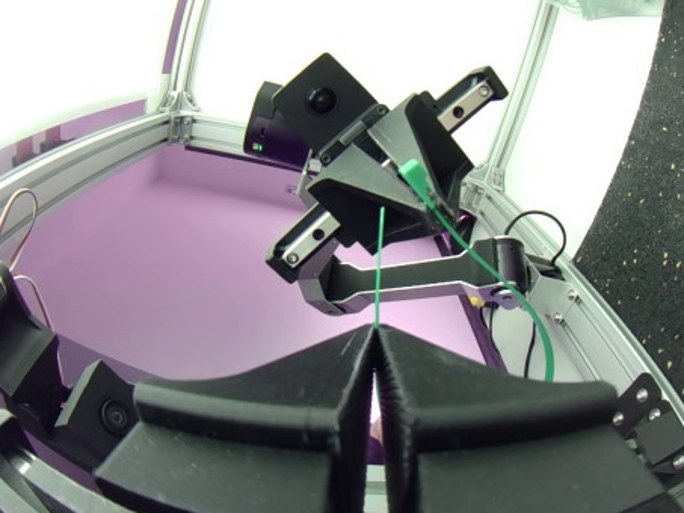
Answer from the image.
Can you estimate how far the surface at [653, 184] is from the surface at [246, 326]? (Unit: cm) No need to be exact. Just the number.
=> 169
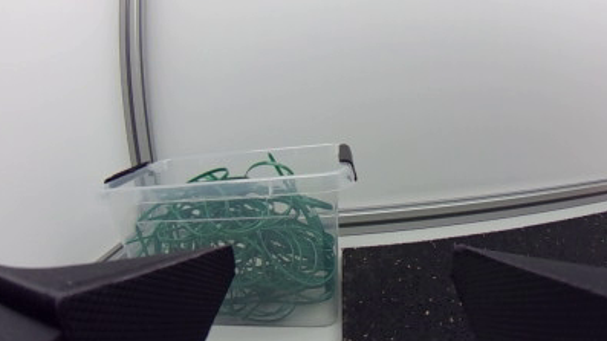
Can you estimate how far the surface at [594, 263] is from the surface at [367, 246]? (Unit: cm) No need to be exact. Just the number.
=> 34
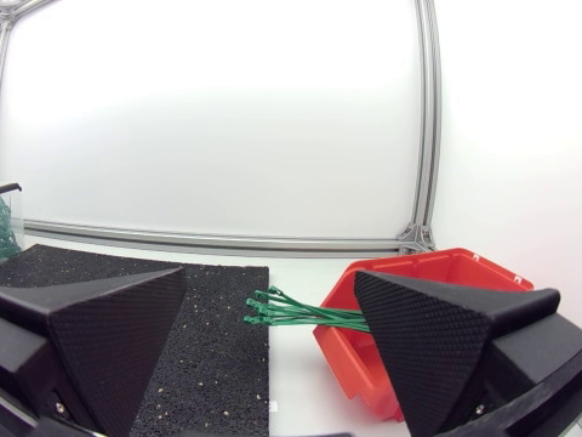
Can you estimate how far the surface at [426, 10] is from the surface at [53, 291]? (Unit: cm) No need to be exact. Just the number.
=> 80
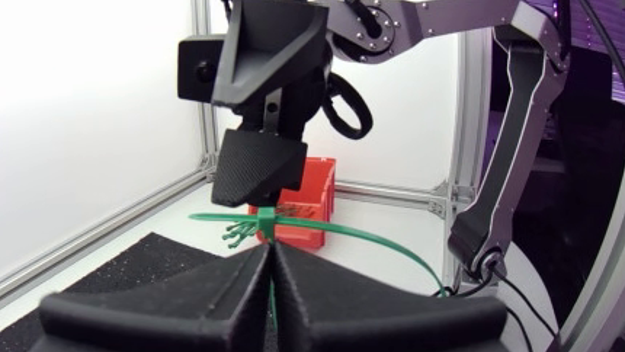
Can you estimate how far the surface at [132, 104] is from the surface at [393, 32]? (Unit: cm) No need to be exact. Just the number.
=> 68
